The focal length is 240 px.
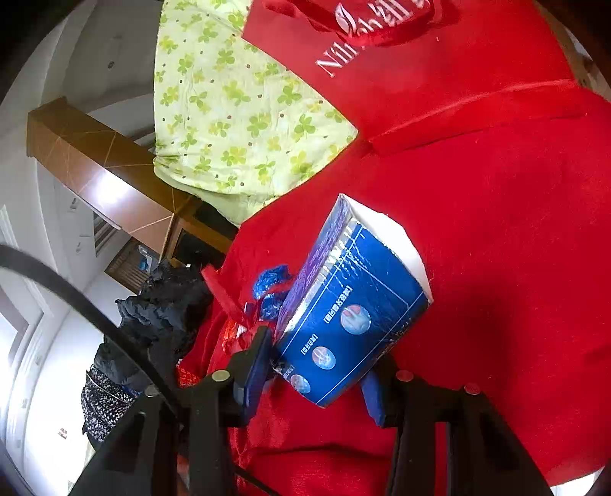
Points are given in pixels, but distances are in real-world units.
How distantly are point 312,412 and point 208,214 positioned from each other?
124.1 cm

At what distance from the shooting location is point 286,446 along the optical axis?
0.685ft

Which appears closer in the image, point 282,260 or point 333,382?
point 333,382

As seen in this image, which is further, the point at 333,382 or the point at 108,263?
the point at 108,263

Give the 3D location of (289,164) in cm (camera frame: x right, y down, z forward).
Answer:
(-7.9, -42.1, 88.0)

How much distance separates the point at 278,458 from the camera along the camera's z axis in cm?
20.2

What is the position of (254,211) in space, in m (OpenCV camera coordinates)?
(-0.287, -0.301, 1.191)

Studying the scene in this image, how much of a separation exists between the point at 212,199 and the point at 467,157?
1.236 meters

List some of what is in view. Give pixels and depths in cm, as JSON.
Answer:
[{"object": "stiff blue box", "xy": [348, 317], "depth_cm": 8.0}]

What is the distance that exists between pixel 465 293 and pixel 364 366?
11.4cm

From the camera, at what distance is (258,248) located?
77.8 cm

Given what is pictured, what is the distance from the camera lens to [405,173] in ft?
0.936

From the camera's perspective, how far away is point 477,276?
14.2cm

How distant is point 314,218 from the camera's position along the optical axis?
51.4 centimetres

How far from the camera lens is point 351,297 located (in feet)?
0.255

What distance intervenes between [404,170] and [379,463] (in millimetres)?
338

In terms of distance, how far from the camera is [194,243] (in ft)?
3.911

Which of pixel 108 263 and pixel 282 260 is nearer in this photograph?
pixel 282 260
